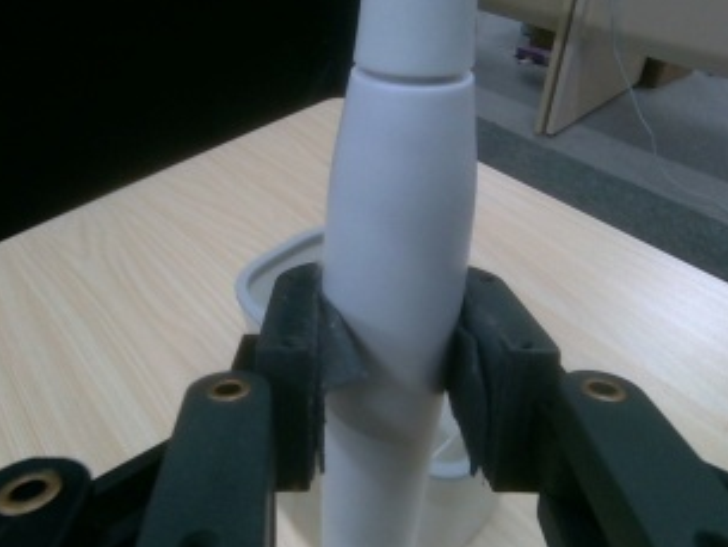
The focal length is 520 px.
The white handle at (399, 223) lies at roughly 7.9 cm from the camera.
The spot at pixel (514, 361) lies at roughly 7.4 cm from the camera.
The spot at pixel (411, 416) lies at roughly 9.5 cm from the camera.
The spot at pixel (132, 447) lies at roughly 31.5 cm from the camera.
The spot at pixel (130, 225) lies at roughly 46.8 cm from the camera.
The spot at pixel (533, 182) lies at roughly 168.5 cm from the camera.
